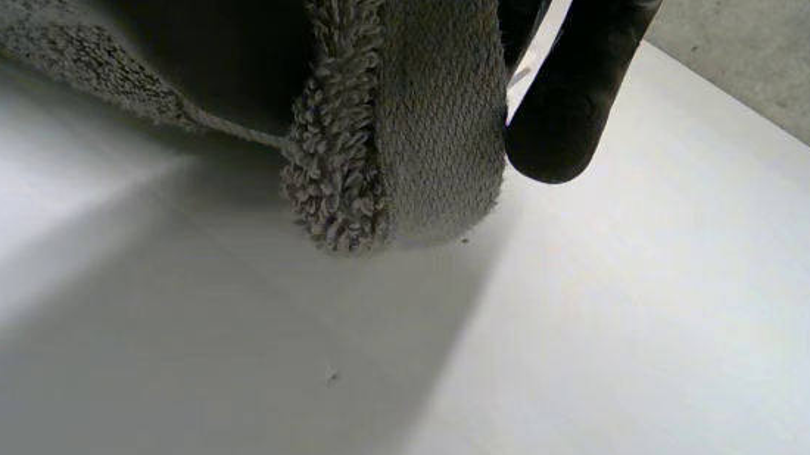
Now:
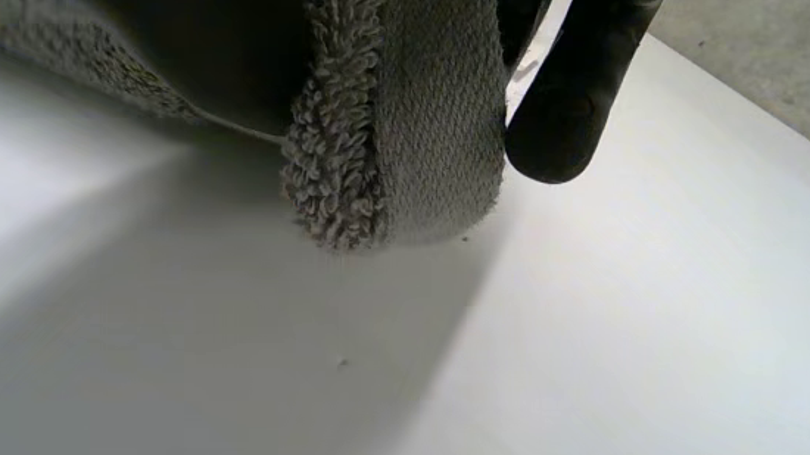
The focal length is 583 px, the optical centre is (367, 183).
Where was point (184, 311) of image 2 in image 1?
[174, 323]
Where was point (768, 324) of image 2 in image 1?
[767, 329]
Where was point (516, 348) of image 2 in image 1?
[514, 357]
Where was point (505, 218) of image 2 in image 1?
[504, 221]
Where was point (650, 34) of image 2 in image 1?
[646, 37]
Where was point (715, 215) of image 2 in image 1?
[712, 219]
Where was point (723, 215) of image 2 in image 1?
[720, 219]
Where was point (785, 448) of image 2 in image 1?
out of view
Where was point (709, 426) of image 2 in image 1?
[711, 434]
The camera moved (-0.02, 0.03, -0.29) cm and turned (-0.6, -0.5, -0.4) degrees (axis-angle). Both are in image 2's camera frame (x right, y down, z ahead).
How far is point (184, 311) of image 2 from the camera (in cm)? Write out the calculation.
In image 1: (174, 323)
Lens distortion: small
Corrected for the turn = (174, 323) rotated by (0.6, 0.5, 0.4) degrees = (179, 315)
Parallax in x = 179 - 184 = -5 px, too small to triangulate
Depth by eye ~ 12.0 cm
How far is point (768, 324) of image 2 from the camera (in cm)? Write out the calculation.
In image 1: (767, 329)
Lens distortion: small
Corrected for the turn = (767, 329) rotated by (0.6, 0.5, 0.4) degrees = (772, 326)
Parallax in x = 772 - 768 = 4 px, too small to triangulate
Depth by eye ~ 22.2 cm
